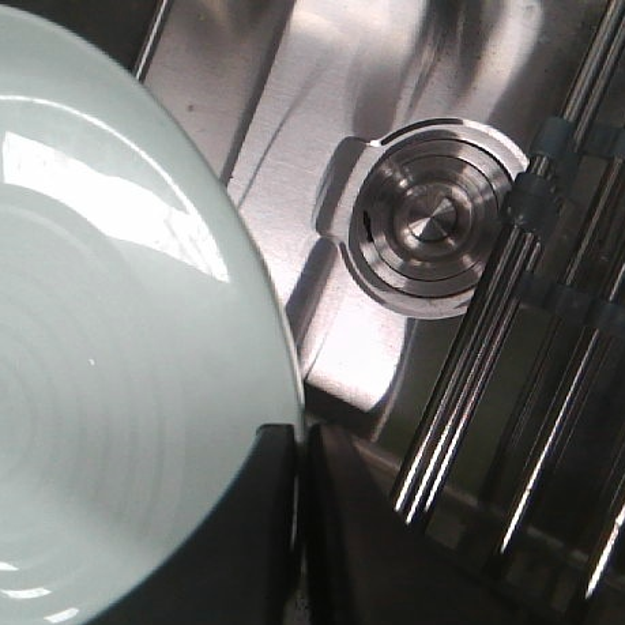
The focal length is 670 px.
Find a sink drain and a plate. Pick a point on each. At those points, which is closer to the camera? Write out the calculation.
Sink drain: pixel (424, 221), depth ≈ 46.6 cm
Plate: pixel (82, 354), depth ≈ 14.2 cm
Comparison: 14.2 < 46.6
Answer: plate
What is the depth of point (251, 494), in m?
0.09
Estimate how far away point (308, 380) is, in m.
0.48
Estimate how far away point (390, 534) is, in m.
0.08
